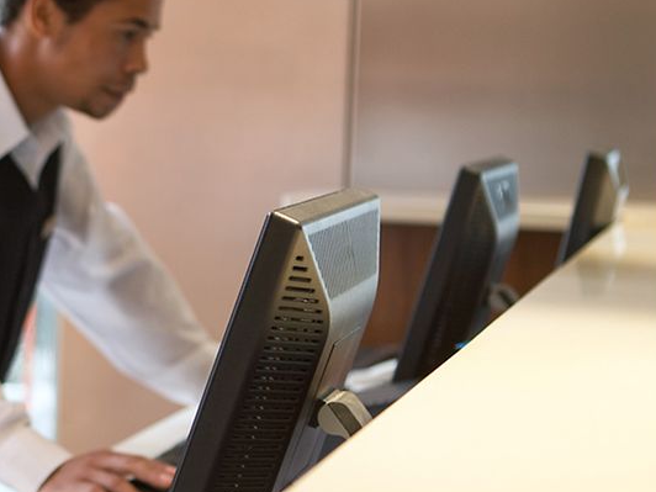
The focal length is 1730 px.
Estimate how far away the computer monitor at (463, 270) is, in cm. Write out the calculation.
Endpoints: (495, 157), (423, 378)
Physical size ≈ 29.2 cm
Size in pixels = sqrt((495 - 423)^2 + (378 - 157)^2) = 232 px
Depth = focal length * physical size / size in pixels = 1730 * 29.2 / 232 = 217.7 cm
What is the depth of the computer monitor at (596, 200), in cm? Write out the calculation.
Endpoints: (596, 151), (564, 264)
Physical size ≈ 19.7 cm
Size in pixels = sqrt((596 - 564)^2 + (264 - 151)^2) = 117 px
Depth = focal length * physical size / size in pixels = 1730 * 19.7 / 117 = 291.3 cm
